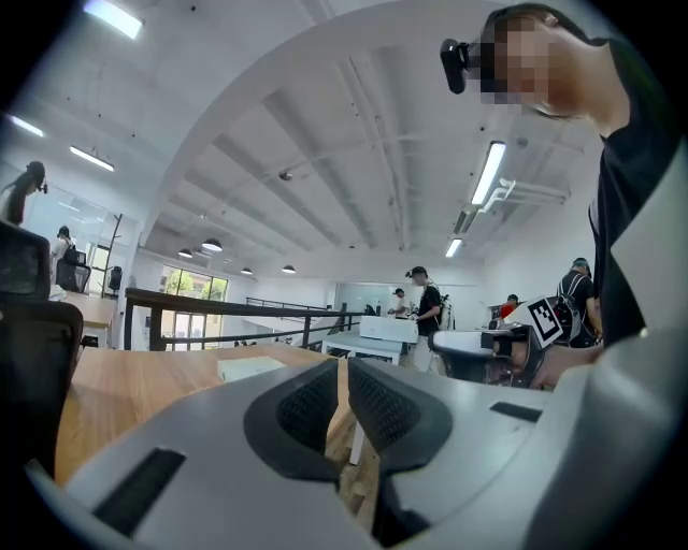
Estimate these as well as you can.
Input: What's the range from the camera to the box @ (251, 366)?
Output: 22.1 inches.
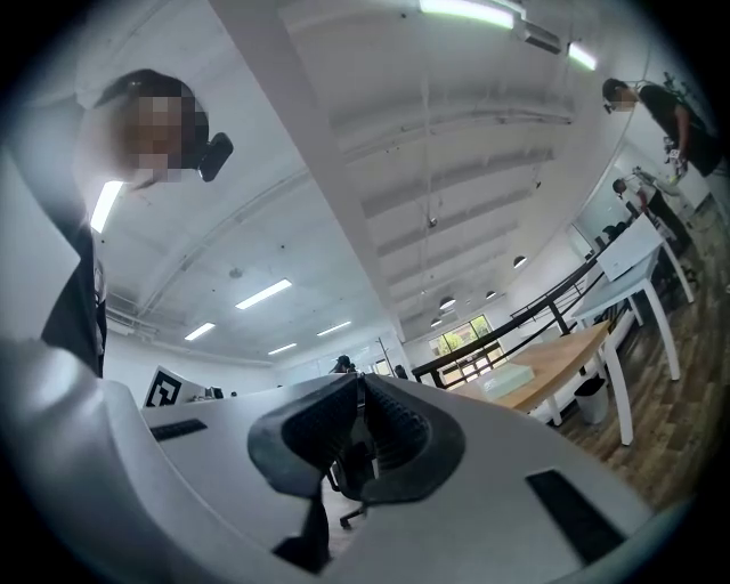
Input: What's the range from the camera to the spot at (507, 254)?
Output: 250.0 inches.
